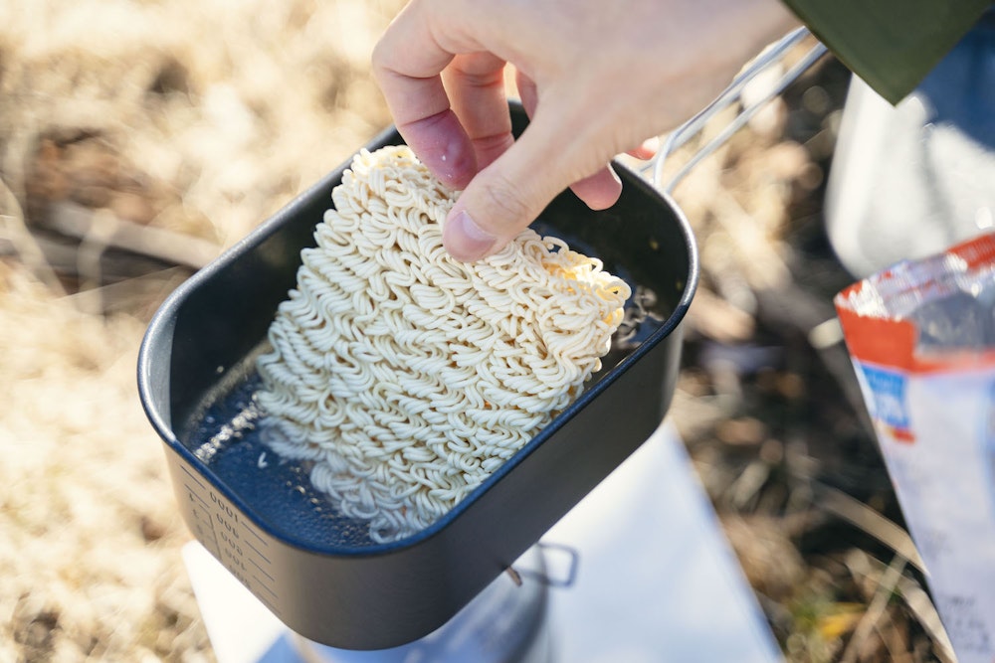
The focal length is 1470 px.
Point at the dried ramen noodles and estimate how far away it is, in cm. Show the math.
Pixel: (422, 350)
Edges: (311, 481), (532, 231)
Size in the image = sqrt((532 - 311)**2 + (481 - 231)**2) = 334 px
Real size ~ 11.8 cm
Distance = focal length * real size / size in the image = 1470 * 11.8 / 334 = 51.9 cm
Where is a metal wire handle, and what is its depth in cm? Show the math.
Pixel: (725, 102)
Edges: (652, 178), (809, 35)
Size in the image = sqrt((809 - 652)**2 + (178 - 35)**2) = 212 px
Real size ~ 8.0 cm
Distance = focal length * real size / size in the image = 1470 * 8.0 / 212 = 55.5 cm
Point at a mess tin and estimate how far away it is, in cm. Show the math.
Pixel: (489, 518)
Edges: (178, 498), (680, 331)
Size in the image = sqrt((680 - 178)**2 + (498 - 331)**2) = 529 px
Real size ~ 18.0 cm
Distance = focal length * real size / size in the image = 1470 * 18.0 / 529 = 50.0 cm
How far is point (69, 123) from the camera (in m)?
0.810
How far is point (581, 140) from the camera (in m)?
0.464
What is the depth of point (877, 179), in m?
0.773
